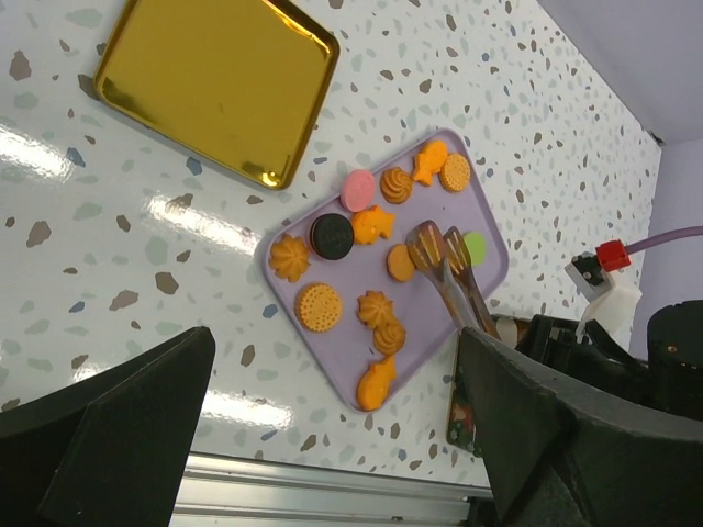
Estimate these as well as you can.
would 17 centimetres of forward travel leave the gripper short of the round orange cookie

yep

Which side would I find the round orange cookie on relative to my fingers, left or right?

right

